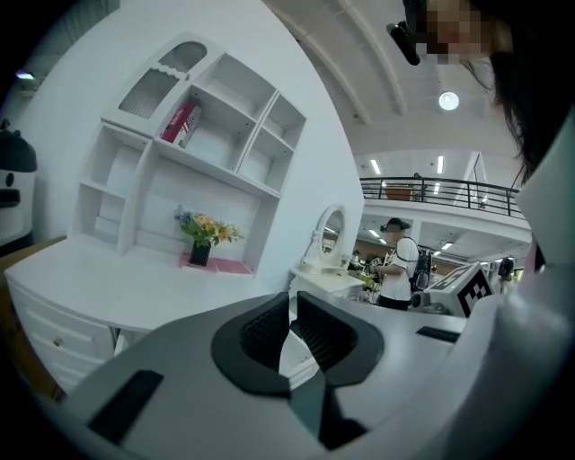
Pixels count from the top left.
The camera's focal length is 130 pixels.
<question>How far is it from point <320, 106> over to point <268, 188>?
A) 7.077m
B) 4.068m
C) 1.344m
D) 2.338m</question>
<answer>C) 1.344m</answer>
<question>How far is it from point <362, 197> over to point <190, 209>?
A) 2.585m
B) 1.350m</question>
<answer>A) 2.585m</answer>
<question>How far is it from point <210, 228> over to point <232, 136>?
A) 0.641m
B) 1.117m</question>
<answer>A) 0.641m</answer>
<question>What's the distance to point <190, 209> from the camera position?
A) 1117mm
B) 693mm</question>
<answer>B) 693mm</answer>
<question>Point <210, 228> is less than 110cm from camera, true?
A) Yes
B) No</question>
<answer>A) Yes</answer>
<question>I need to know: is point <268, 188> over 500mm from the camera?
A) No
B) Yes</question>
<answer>B) Yes</answer>
